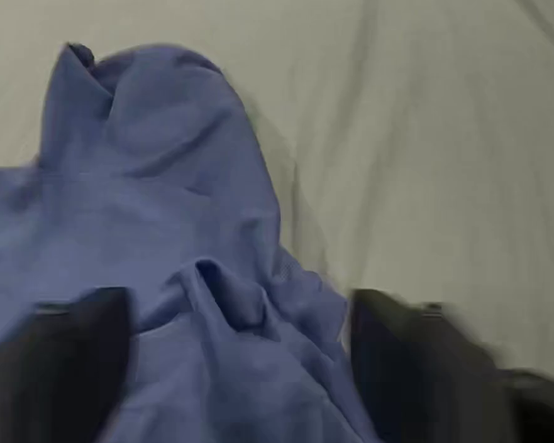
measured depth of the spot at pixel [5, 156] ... 265 mm.
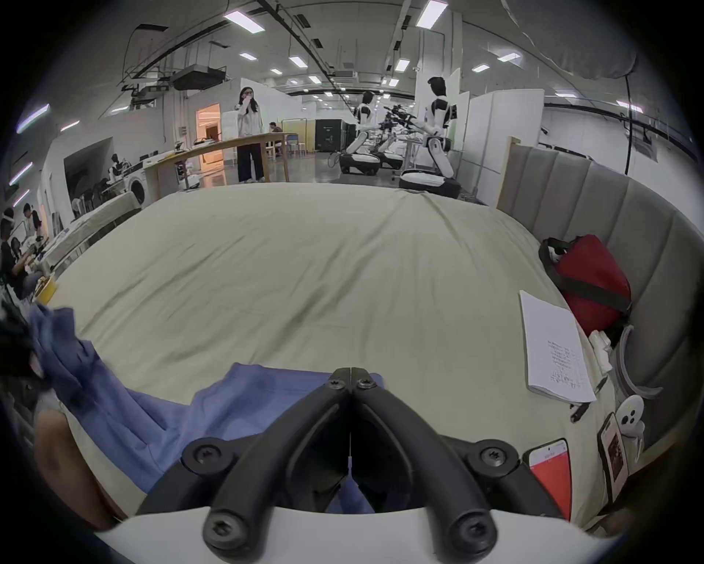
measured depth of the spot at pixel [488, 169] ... 2256 mm.
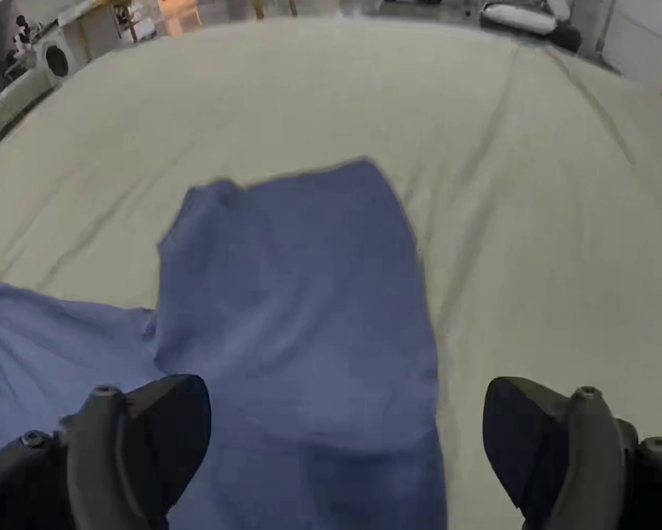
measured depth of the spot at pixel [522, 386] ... 78 mm.
